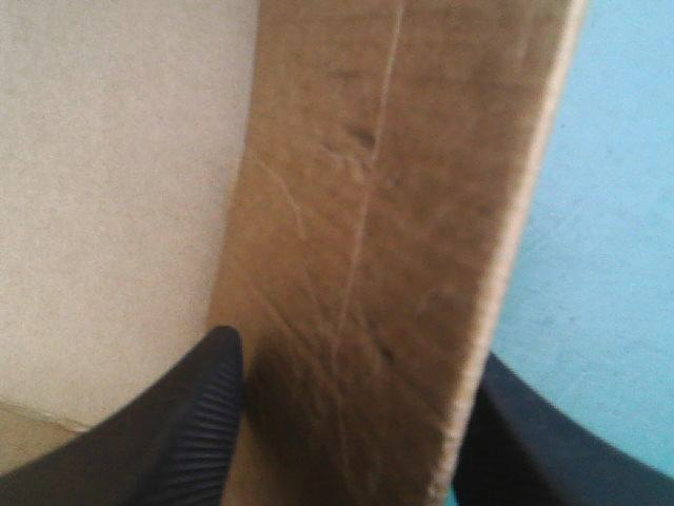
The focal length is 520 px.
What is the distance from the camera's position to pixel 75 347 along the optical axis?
0.18m

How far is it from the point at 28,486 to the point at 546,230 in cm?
15.0

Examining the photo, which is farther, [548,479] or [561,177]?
[561,177]

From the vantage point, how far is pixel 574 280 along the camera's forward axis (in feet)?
0.55

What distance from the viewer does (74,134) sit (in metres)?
0.17

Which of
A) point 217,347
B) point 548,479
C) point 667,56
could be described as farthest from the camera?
point 667,56

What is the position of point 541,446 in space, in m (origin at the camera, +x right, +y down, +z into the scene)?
(0.029, 0.031, 0.074)

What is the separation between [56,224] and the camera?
0.17m

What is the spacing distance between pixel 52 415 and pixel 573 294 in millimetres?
184

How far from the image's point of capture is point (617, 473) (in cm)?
6.7

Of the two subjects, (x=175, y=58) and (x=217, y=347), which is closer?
(x=217, y=347)

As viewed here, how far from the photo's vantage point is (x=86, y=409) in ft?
0.61

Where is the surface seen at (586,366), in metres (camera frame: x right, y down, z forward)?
(0.082, 0.045, 0.172)

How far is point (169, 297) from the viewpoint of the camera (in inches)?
6.96

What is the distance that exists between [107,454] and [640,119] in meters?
0.16

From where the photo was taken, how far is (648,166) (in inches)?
6.30

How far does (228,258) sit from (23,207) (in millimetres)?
73
